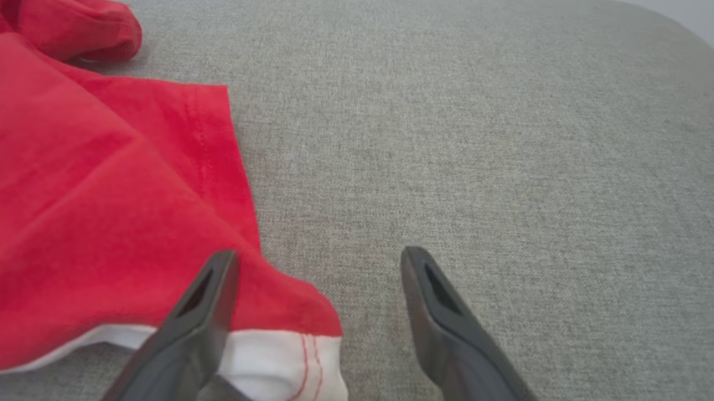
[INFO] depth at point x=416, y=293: 0.095 metres.
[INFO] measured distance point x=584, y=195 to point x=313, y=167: 0.107 metres.
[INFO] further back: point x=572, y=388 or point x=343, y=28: Point x=343, y=28.
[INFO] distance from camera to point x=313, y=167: 0.164 metres.
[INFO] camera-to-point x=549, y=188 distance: 0.167 metres.
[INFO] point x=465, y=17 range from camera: 0.280 metres.
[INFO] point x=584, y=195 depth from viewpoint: 0.167 metres.
